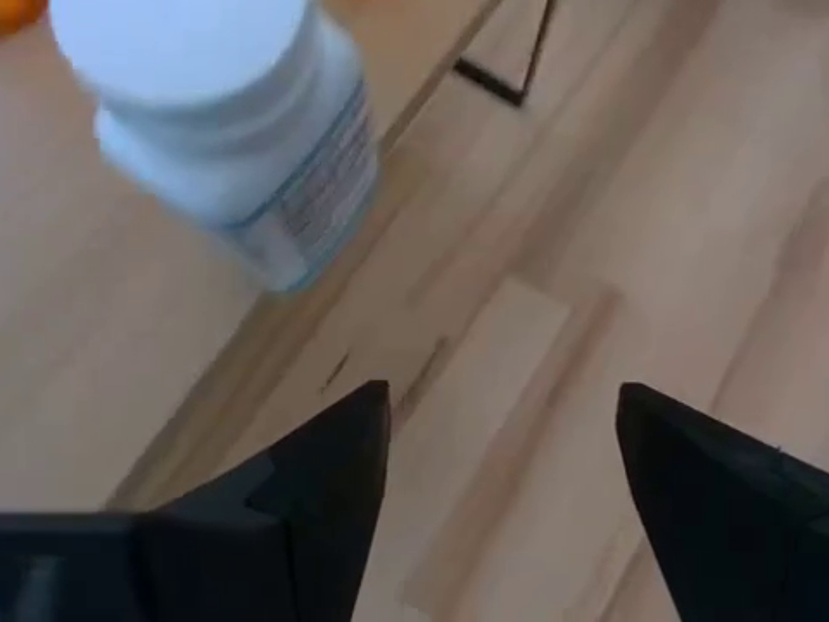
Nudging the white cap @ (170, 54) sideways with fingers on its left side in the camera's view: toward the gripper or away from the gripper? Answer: toward the gripper
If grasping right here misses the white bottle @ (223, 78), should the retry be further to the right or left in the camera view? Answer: left
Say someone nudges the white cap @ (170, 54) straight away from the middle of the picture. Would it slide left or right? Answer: left
